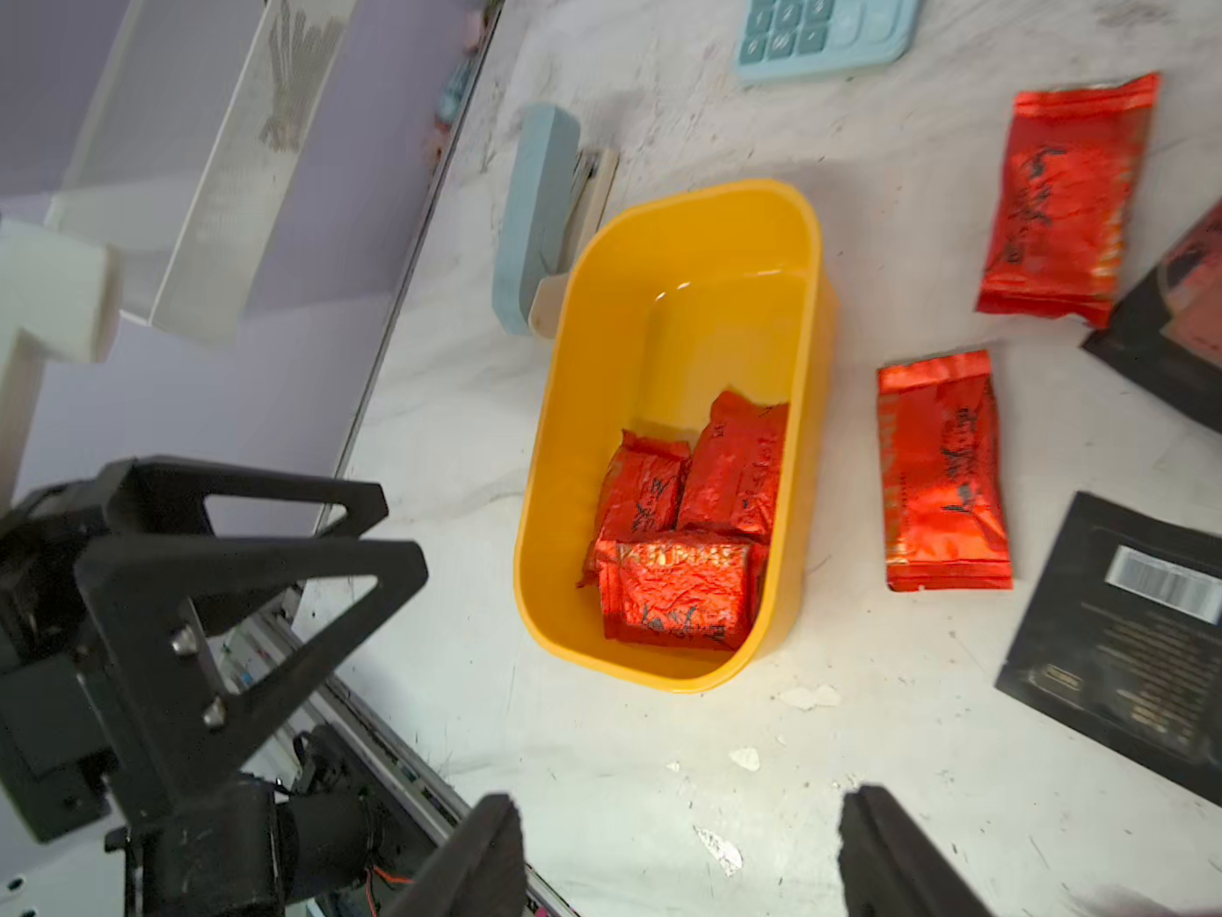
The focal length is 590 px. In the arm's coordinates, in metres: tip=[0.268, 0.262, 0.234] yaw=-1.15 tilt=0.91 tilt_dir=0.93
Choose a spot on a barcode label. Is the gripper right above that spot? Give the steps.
Barcode label: at (1147, 575)
Where the gripper would land: (931, 732)
Offset right in the image ~ 0.090 m
Offset up in the image ~ 0.059 m
Image right, in the arm's axes = (cos(yaw), sin(yaw)) = (cos(-1.15), sin(-1.15)) = (0.408, -0.913)
Image up, in the arm's axes = (-sin(yaw), cos(yaw)) = (0.913, 0.408)
Move = offset right * image right + offset up * image up = 0.090 * (0.408, -0.913) + 0.059 * (0.913, 0.408) = (0.091, -0.058) m
New position = tip + move = (0.268, 0.262) + (0.091, -0.058) = (0.359, 0.204) m
Length of the move = sqrt(0.091**2 + (-0.058)**2) = 0.108 m
Lined up (within 0.02 m)? 0.108 >= 0.02, so no
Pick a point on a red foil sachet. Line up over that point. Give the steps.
Red foil sachet: at (1077, 132)
Where the gripper would land: (931, 732)
Offset right in the image ~ 0.093 m
Offset up in the image ~ 0.235 m
Image right, in the arm's axes = (cos(yaw), sin(yaw)) = (cos(-1.15), sin(-1.15)) = (0.408, -0.913)
Image up, in the arm's axes = (-sin(yaw), cos(yaw)) = (0.913, 0.408)
Move = offset right * image right + offset up * image up = 0.093 * (0.408, -0.913) + 0.235 * (0.913, 0.408) = (0.252, 0.011) m
New position = tip + move = (0.268, 0.262) + (0.252, 0.011) = (0.520, 0.273) m
Length of the move = sqrt(0.252**2 + 0.011**2) = 0.252 m
Lined up before moving (within 0.02 m)? 0.252 >= 0.02, so no
